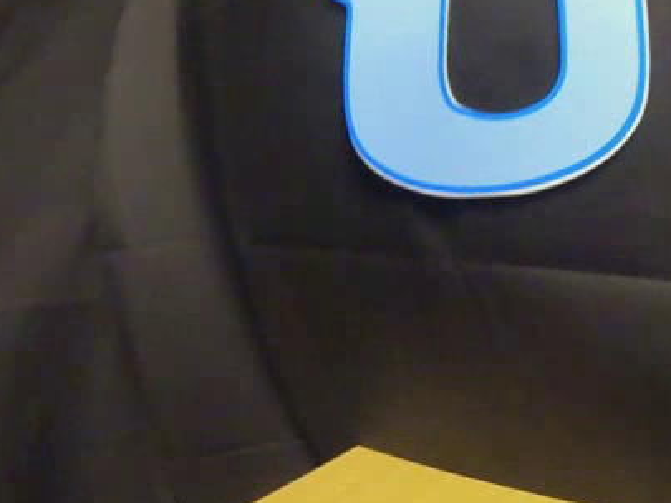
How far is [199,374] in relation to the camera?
0.77 metres

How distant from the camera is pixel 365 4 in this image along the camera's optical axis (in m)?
0.50

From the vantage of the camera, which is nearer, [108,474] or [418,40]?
[418,40]

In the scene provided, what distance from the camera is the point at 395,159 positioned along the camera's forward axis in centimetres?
49.8

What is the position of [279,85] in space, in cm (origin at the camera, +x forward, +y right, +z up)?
(59.8, -7.9, 21.3)

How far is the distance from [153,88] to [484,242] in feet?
1.93

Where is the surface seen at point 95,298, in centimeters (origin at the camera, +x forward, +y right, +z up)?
(74.0, -36.1, -5.5)

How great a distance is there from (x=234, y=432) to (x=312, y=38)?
1.970ft

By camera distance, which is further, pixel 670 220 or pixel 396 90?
pixel 396 90

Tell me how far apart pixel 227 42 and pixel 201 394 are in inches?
21.38

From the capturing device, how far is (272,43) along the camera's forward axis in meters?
0.60

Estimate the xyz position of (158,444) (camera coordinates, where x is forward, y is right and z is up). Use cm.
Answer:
(75.5, -29.2, -30.1)

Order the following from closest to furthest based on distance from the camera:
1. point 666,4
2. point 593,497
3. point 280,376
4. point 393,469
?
point 666,4 → point 593,497 → point 393,469 → point 280,376

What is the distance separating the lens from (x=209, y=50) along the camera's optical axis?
69.9cm

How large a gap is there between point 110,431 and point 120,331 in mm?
167

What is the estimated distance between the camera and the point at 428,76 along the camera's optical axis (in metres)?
0.46

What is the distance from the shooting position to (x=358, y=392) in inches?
24.48

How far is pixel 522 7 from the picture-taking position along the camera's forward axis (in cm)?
40.0

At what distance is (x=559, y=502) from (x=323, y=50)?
0.58 m

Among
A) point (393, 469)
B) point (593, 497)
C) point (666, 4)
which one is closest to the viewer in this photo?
point (666, 4)

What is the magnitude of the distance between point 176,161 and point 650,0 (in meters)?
0.63

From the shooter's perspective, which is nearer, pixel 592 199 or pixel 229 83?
pixel 592 199

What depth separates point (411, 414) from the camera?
22.52 inches
